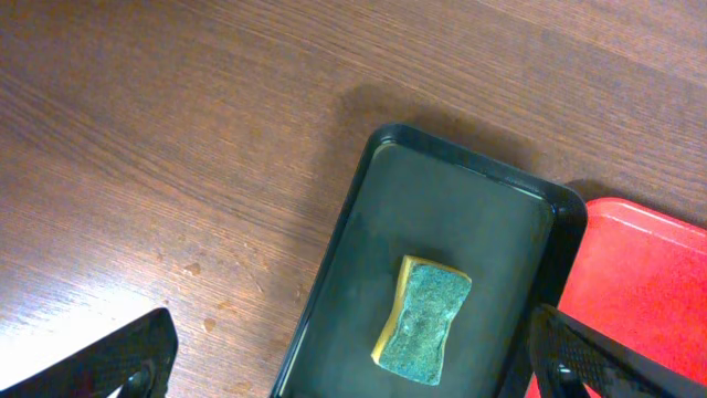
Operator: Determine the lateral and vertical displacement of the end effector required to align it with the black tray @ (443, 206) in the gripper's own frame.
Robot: right 0.080 m and down 0.075 m
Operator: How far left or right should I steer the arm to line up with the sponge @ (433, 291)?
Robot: right 0.065 m
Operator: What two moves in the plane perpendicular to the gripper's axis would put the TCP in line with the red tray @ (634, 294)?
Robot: right 0.255 m and down 0.147 m
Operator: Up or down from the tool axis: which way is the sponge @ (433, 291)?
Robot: down
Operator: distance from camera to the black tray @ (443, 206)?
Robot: 0.323 m
